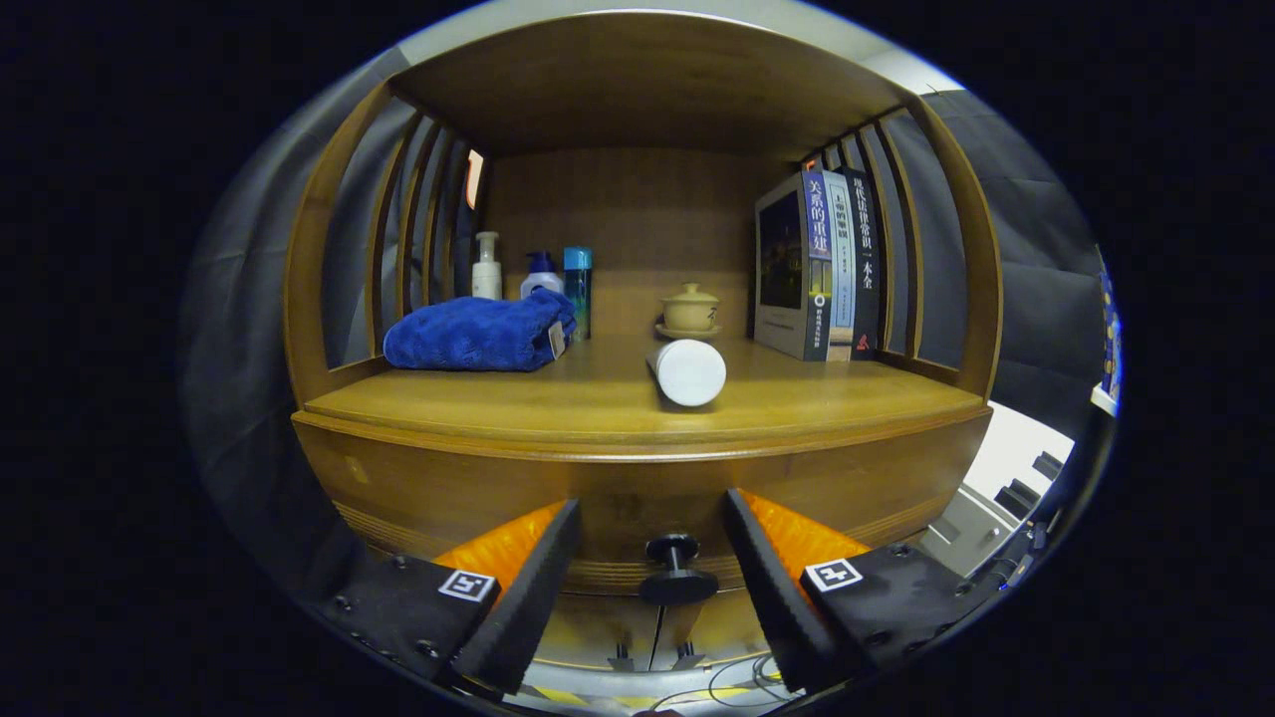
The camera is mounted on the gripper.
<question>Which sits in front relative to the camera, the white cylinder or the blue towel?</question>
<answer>the white cylinder</answer>
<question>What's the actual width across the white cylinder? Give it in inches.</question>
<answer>1.6 inches</answer>
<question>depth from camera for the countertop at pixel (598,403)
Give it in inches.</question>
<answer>7.9 inches</answer>
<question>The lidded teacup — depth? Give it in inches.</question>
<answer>17.1 inches</answer>
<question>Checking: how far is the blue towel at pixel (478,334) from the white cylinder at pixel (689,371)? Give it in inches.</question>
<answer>8.1 inches</answer>
